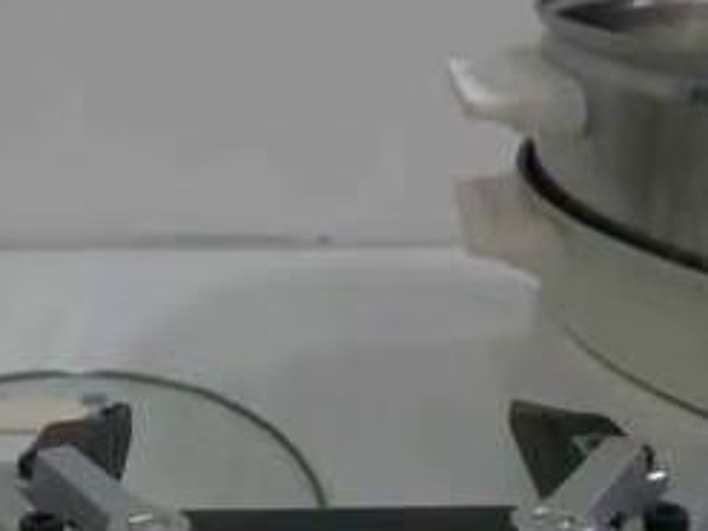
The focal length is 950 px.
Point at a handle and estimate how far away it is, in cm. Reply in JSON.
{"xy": [517, 93], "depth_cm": 35.8}
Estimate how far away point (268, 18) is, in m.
0.675
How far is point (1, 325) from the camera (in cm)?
60.4
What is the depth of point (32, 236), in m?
0.733
